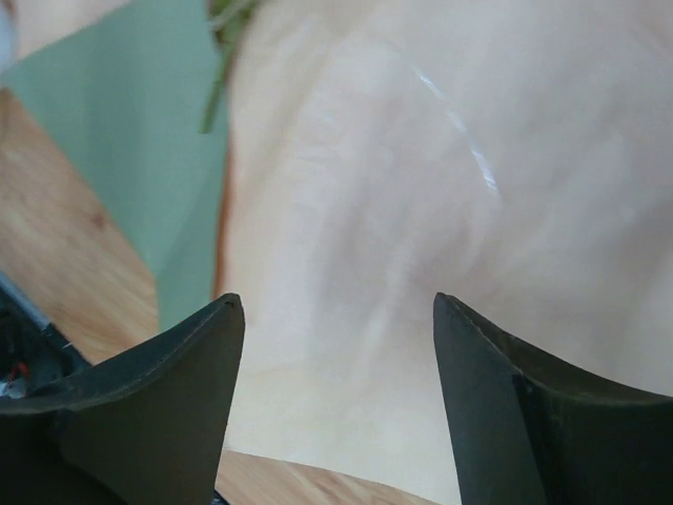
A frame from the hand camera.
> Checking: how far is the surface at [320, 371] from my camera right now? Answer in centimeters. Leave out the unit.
23.0
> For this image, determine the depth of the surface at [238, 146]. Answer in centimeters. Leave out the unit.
25.0
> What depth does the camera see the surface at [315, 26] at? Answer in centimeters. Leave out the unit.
21.3
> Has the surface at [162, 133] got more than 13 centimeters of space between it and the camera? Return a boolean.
True
